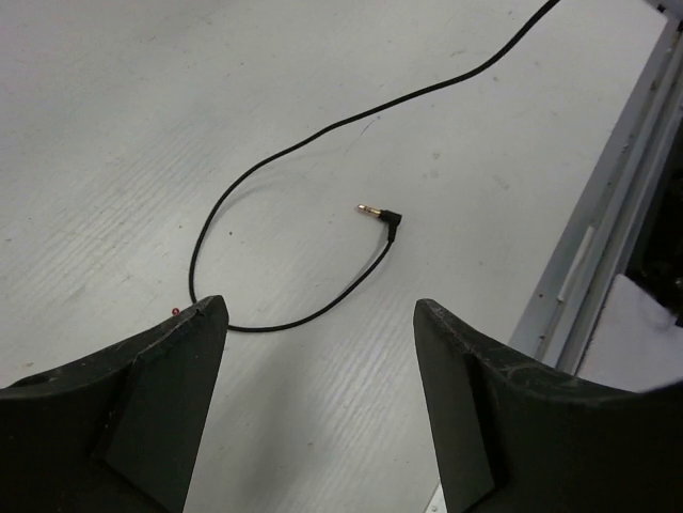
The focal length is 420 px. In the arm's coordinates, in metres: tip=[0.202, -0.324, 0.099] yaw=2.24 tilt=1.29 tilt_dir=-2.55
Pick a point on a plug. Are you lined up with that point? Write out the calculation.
Plug: at (382, 218)
Going straight down, the gripper lands at: (284, 350)
Gap right in the picture ≈ 0.056 m
Gap up in the picture ≈ 0.084 m
Picture right, in the arm's axes = (cos(yaw), sin(yaw)) = (cos(2.24), sin(2.24)) = (-0.620, 0.784)
Picture up, in the arm's axes = (-sin(yaw), cos(yaw)) = (-0.784, -0.620)
Move = gap right × picture right + gap up × picture up = 0.056 × (-0.620, 0.784) + 0.084 × (-0.784, -0.620) = (-0.101, -0.008) m
Target = tip + move = (0.202, -0.324) + (-0.101, -0.008) = (0.101, -0.332) m
Length of the move = √((-0.101)² + (-0.008)²) = 0.101 m
Lined up (within 0.02 m)? 0.101 ≥ 0.02, so no
